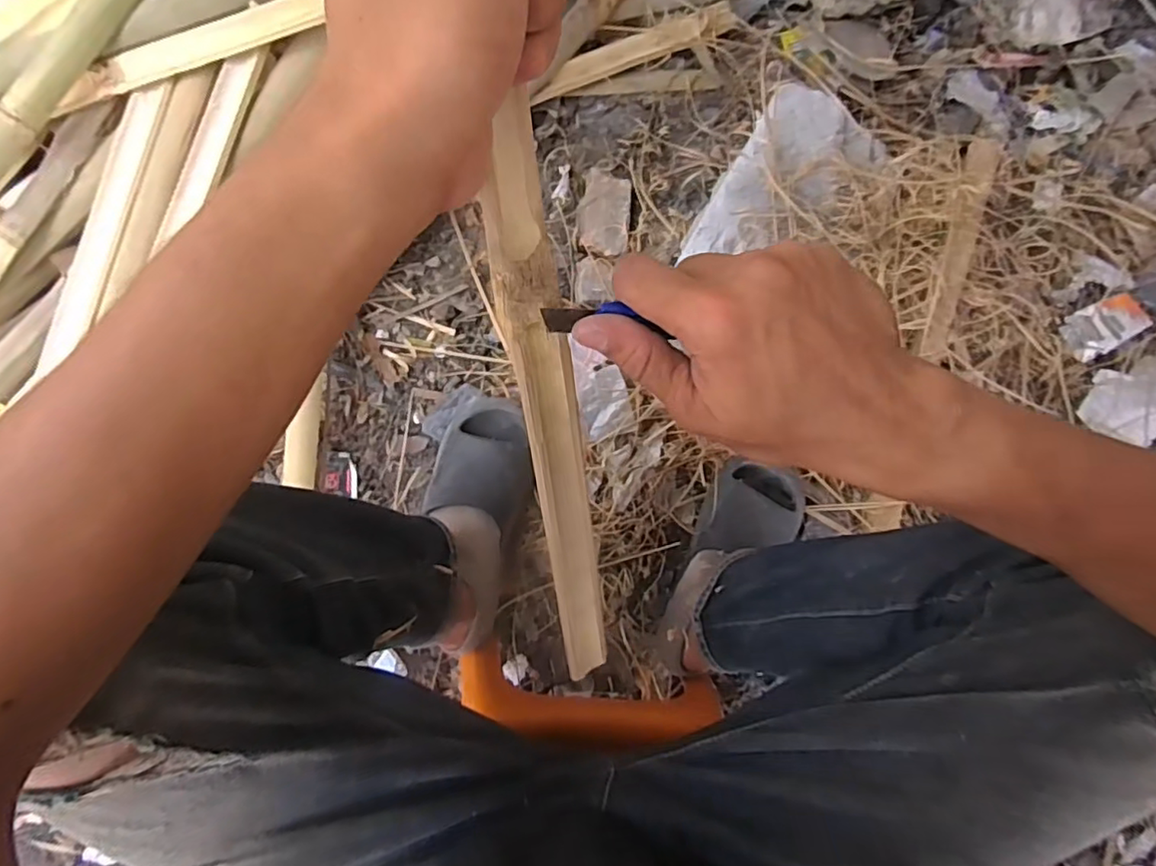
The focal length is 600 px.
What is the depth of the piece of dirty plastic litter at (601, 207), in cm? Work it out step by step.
Endpoints: (608, 172), (600, 257)
Real size ≈ 11.4 cm
Apparent size = √((608 - 600)² + (257 - 172)²) = 85 px
Depth = focal length · real size / apparent size = 600 · 11.4 / 85 = 80.5 cm
